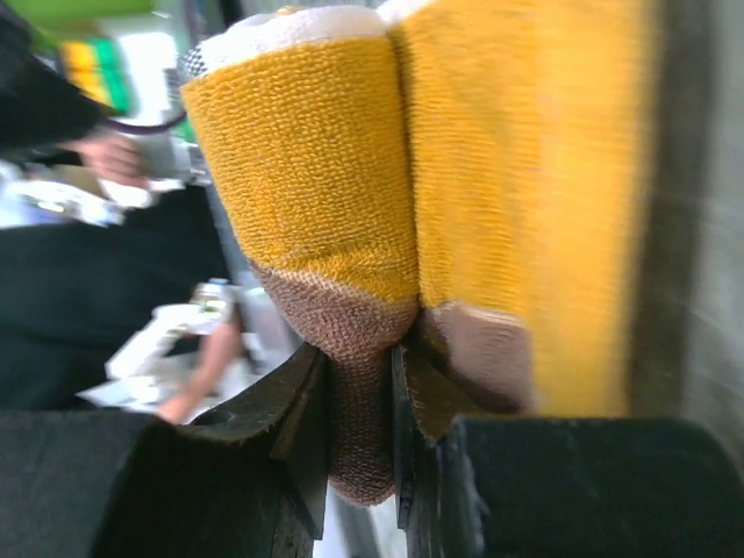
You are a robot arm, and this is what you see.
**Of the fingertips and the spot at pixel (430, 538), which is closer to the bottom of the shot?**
the spot at pixel (430, 538)

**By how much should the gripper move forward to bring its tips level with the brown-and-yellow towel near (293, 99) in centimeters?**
0.6cm

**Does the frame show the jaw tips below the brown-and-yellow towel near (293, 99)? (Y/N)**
Y

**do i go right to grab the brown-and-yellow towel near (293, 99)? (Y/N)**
N

